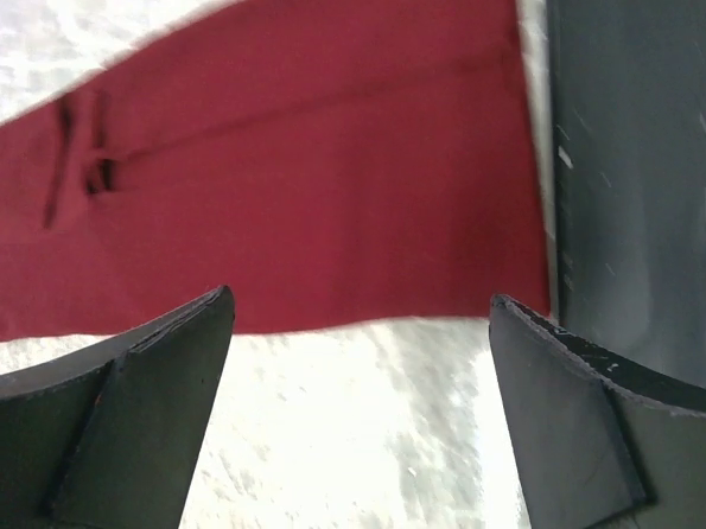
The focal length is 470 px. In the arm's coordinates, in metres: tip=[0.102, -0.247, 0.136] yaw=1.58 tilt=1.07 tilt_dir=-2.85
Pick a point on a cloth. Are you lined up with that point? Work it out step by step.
Cloth: at (315, 150)
Spot straight below the gripper: (467, 304)
Gap right in the image: about -0.101 m
Gap up in the image: about 0.100 m
Image right, in the arm's axes = (cos(yaw), sin(yaw)) = (cos(1.58), sin(1.58)) = (-0.009, 1.000)
Image up, in the arm's axes = (-sin(yaw), cos(yaw)) = (-1.000, -0.009)
Move = gap right * image right + gap up * image up = -0.101 * (-0.009, 1.000) + 0.100 * (-1.000, -0.009) = (-0.099, -0.102) m
New position = tip + move = (0.102, -0.247) + (-0.099, -0.102) = (0.003, -0.349) m
Length of the move = sqrt((-0.099)^2 + (-0.102)^2) = 0.142 m
Lined up (within 0.02 m)? 0.142 >= 0.02, so no
